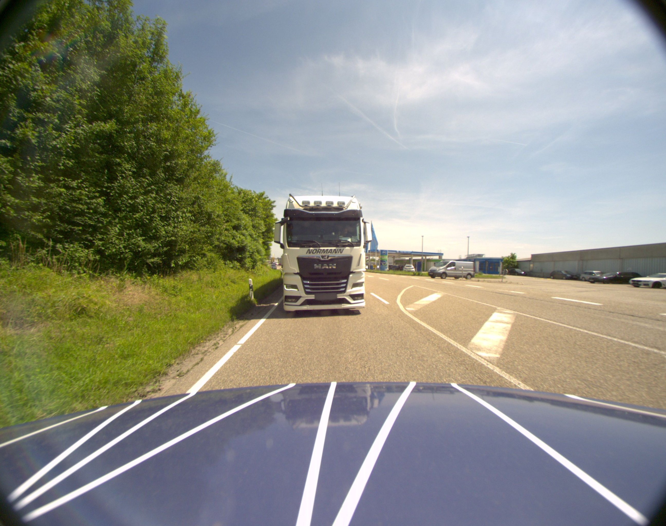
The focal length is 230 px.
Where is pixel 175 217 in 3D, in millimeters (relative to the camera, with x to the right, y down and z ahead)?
(-6283, -1919, 9260)

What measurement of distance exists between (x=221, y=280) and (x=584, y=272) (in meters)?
45.4

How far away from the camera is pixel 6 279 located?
5.15 meters

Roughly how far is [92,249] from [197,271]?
251 inches

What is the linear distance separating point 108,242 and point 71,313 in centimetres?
288

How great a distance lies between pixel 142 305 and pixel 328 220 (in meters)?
6.27

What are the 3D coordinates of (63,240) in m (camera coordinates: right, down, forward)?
(-7.55, -0.69, 6.52)

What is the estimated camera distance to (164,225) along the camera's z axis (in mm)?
8947

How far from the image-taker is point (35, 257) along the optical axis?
5.69 m

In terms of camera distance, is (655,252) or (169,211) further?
(655,252)

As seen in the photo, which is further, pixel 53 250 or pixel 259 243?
pixel 259 243

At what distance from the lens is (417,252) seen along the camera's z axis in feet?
211

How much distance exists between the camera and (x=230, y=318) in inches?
271

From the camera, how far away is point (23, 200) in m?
5.35

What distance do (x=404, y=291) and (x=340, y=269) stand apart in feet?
22.2

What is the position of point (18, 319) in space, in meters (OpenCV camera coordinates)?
(-5.50, 0.94, 4.08)

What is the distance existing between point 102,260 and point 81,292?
1820mm

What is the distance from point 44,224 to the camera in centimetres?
574

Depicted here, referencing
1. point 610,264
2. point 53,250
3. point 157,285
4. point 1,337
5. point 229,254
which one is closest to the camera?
point 1,337

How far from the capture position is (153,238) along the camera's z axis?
27.9ft

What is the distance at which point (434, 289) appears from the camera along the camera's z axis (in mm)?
12636

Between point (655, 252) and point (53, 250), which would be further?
point (655, 252)

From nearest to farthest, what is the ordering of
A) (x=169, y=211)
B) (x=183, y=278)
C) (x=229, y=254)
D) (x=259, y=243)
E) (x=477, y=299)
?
(x=169, y=211) < (x=477, y=299) < (x=183, y=278) < (x=229, y=254) < (x=259, y=243)
